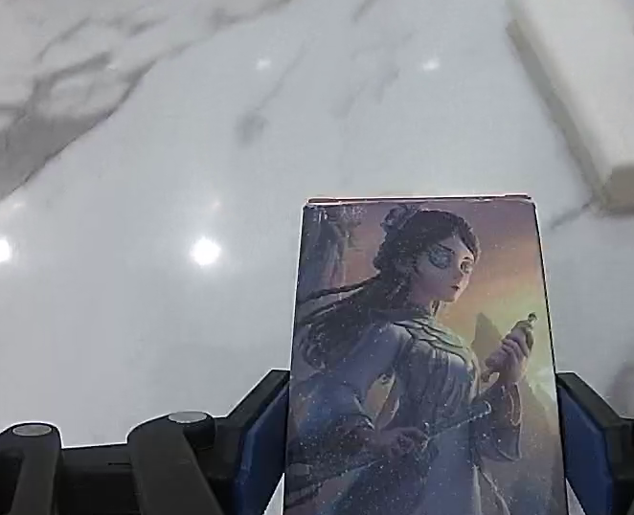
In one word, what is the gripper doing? Grasping
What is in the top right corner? A plain white block-like object
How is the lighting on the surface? It is bright, with small glaring reflections of lights on the glossy surface.
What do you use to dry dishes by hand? A dish towel
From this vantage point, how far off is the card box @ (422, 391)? Approx. 0.126 m
